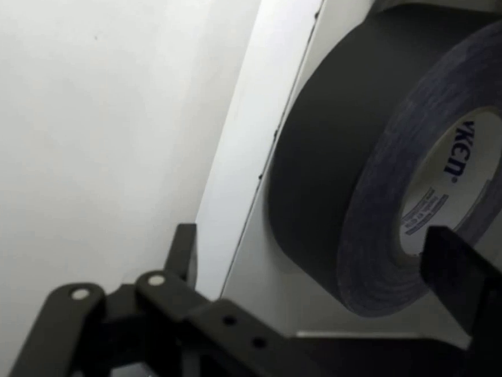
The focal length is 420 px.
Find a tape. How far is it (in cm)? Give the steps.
Pixel: (407, 140)
Opposite edges: (311, 276), (495, 14)
Span in the image = sqrt((495 - 311)**2 + (276 - 14)**2) = 320 px
Real span ~ 13.3 cm
Depth = focal length * real span / span in the image = 420 * 13.3 / 320 = 17.5 cm
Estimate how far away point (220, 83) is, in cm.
22.7
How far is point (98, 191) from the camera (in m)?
0.219
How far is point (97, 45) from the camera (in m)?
0.186
